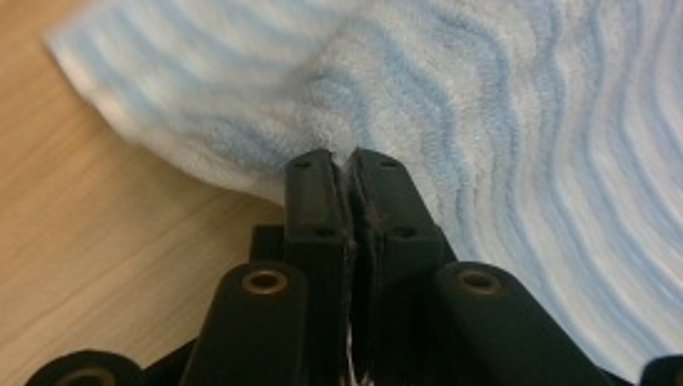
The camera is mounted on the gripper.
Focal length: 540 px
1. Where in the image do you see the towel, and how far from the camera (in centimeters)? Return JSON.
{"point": [559, 68], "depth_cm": 19}
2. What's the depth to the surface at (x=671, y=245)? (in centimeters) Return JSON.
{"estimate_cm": 20}
